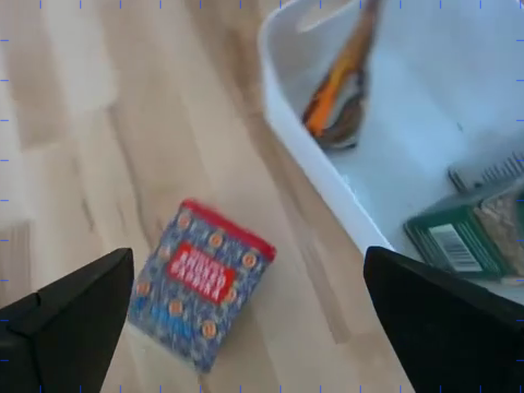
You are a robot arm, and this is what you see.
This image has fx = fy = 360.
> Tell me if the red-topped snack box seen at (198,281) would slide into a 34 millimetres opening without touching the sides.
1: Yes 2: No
2
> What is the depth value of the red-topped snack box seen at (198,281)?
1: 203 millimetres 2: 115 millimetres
1
